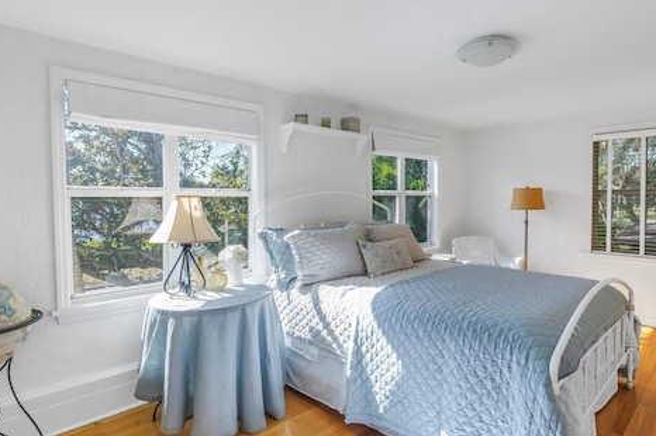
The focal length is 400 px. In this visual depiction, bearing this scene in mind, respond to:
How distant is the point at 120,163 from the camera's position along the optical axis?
269 cm

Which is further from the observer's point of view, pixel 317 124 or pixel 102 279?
pixel 317 124

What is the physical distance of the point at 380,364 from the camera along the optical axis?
2.12 meters

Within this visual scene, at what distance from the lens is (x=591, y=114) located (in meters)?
4.05

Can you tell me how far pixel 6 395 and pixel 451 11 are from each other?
304 cm

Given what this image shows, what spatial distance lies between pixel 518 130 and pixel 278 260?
3.53 metres

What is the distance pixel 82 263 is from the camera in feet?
8.47

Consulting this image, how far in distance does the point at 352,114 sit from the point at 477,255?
222 centimetres

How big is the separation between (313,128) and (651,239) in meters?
3.56

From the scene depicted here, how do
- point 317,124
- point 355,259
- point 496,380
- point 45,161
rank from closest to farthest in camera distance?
point 496,380
point 45,161
point 355,259
point 317,124

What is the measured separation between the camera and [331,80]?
3083mm

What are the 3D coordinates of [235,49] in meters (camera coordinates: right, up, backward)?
(-0.55, 1.02, -2.49)

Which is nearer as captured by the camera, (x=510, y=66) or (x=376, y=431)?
(x=376, y=431)

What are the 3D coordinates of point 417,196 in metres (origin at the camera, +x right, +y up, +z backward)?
(1.10, 0.26, -4.71)

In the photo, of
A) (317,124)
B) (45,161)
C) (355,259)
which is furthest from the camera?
(317,124)

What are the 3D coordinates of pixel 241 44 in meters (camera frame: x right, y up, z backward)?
(-0.49, 1.02, -2.40)

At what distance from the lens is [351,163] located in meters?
3.91

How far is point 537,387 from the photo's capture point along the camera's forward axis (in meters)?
1.48

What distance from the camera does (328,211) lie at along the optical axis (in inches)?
147

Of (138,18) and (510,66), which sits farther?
(510,66)

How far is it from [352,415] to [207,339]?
0.92 meters

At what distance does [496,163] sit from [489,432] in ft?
12.9

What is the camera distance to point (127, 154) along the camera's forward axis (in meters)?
2.71
